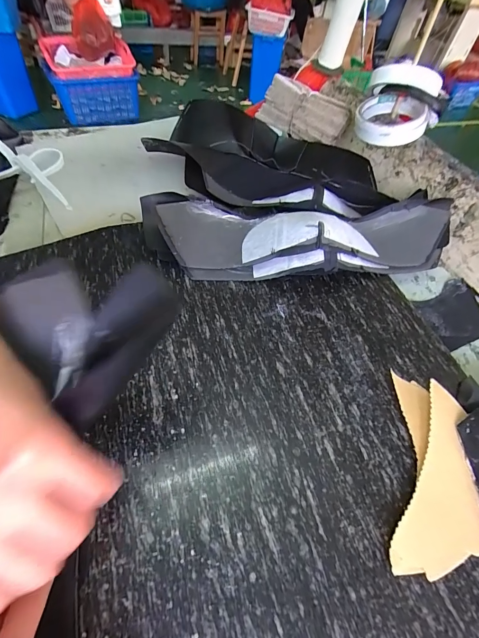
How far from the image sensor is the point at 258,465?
21.5cm

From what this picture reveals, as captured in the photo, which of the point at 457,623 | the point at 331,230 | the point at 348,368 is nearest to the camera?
the point at 457,623

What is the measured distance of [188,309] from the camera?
290 mm

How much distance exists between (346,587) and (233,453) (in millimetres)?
100

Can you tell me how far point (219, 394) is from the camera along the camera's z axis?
243 millimetres

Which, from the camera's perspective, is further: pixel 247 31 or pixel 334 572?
pixel 247 31

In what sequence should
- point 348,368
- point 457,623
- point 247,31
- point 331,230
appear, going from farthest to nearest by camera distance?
point 247,31
point 331,230
point 348,368
point 457,623

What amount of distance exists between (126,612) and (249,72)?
2230 millimetres

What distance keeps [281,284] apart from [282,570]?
0.753 ft

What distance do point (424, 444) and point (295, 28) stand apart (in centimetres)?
233.4

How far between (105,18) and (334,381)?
245.1 centimetres

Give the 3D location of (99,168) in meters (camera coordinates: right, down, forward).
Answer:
(-0.191, -0.204, 0.412)

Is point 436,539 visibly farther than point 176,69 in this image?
No

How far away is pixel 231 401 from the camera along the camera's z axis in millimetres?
241

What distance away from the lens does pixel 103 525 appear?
190mm

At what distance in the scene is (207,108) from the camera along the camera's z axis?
0.403 m

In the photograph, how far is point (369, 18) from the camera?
180.7 centimetres

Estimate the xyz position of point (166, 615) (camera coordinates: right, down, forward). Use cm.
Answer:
(-4.0, 16.5, 16.8)

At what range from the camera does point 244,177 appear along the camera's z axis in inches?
16.91

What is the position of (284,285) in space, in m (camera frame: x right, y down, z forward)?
(0.047, -0.035, 0.314)

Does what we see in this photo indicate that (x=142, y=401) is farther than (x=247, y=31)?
No

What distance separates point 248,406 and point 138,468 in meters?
0.089

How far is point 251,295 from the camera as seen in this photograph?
0.304m
